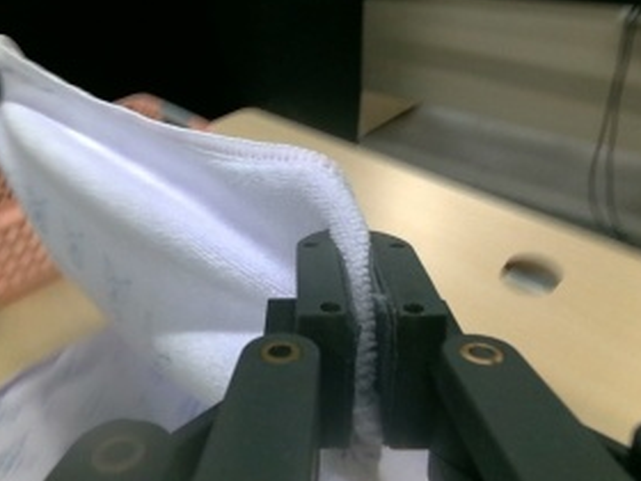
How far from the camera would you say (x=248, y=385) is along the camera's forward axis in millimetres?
63

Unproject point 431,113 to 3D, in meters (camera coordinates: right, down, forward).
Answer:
(0.492, -0.566, 2.230)

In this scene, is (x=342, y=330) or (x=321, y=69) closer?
(x=342, y=330)

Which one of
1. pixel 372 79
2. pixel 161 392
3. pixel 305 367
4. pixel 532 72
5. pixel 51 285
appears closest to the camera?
pixel 305 367

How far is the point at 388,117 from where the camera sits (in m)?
2.23

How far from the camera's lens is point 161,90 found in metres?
1.17

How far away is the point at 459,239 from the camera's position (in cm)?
50.7

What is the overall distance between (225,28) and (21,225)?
0.88 meters

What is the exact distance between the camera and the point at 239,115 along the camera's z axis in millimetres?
827

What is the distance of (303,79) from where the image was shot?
140.1 cm

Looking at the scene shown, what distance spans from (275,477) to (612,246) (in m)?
0.51

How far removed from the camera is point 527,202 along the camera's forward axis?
1.62 meters

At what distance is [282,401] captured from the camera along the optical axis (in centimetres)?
6.0

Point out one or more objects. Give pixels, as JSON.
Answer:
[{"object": "towel", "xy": [200, 253]}]

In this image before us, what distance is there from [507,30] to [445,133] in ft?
2.15

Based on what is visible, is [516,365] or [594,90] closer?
[516,365]

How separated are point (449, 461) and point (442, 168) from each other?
1.86 meters

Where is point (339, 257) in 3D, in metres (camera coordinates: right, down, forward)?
(0.004, 0.003, 0.102)
